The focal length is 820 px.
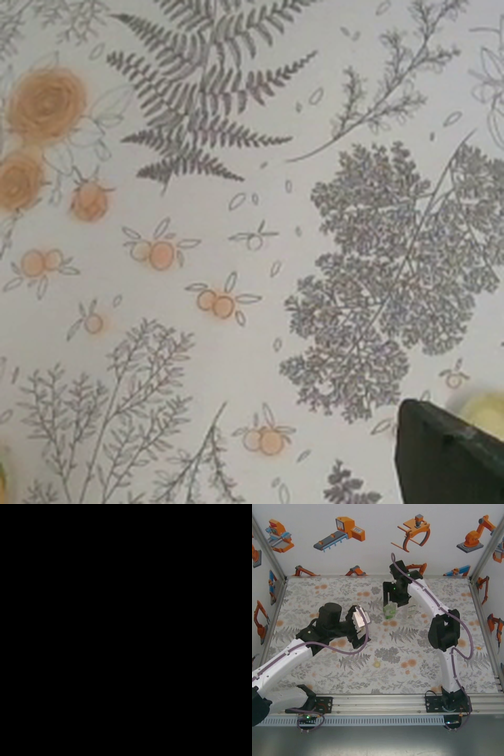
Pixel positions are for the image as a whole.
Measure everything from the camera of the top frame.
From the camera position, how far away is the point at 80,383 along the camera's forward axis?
35.6 centimetres

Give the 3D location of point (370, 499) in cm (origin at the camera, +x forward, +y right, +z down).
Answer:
(33.0, 4.7, 9.9)

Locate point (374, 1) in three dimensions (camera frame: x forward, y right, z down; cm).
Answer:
(39.3, 5.4, -11.4)

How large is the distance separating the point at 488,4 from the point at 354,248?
126 mm

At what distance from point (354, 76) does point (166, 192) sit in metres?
0.098

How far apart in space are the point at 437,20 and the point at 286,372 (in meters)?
0.172

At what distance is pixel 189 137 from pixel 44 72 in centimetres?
8.4

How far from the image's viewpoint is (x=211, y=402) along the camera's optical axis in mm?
347

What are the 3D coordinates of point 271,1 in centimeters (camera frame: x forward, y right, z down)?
(40.0, 0.8, -11.7)

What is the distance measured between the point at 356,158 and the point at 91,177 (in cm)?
12.1

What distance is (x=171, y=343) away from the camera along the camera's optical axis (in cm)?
35.7

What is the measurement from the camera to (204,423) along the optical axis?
1.132 ft

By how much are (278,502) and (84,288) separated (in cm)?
12.7

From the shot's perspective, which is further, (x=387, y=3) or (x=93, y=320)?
(x=387, y=3)

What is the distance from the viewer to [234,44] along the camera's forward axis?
39.5 cm

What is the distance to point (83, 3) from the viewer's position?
41.2cm

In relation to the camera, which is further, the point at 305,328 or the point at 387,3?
the point at 387,3

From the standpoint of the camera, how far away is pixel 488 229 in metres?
0.356

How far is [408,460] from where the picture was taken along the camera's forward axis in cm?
14.8

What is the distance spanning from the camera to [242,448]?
1.117 feet
